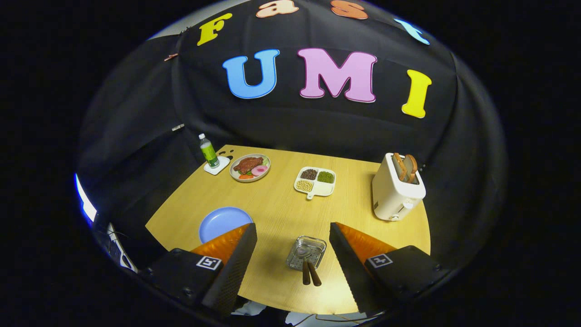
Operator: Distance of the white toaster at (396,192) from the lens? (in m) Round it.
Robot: 0.33 m
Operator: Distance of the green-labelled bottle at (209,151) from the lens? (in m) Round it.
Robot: 0.67 m
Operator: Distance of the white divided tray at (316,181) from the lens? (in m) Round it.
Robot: 0.59 m
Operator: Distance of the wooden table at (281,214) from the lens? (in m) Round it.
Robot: 0.49 m
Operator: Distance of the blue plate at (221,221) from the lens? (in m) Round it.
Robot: 0.45 m
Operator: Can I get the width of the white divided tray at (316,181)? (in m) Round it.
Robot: 0.16 m
